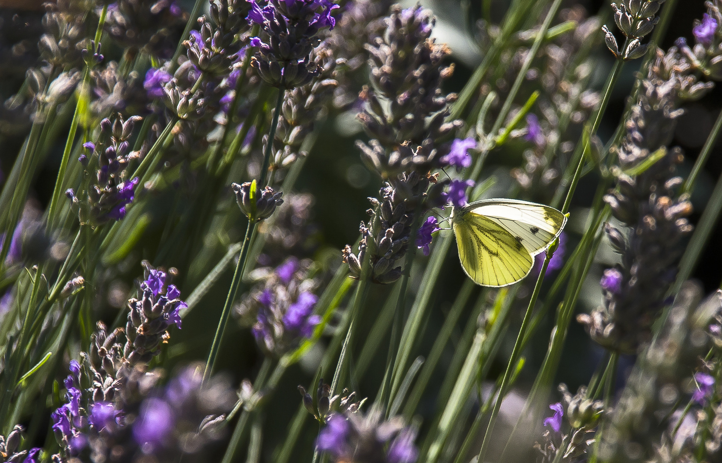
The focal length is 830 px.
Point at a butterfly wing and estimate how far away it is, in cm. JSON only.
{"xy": [523, 220], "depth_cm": 22.9}
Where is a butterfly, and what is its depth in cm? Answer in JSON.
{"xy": [503, 237], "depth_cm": 24.2}
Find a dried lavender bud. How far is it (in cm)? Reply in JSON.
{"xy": [645, 214], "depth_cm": 18.8}
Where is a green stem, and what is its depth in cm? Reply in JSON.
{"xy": [73, 128], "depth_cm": 17.0}
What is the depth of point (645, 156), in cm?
18.9
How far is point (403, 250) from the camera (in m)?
0.16
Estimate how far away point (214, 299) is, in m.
0.31
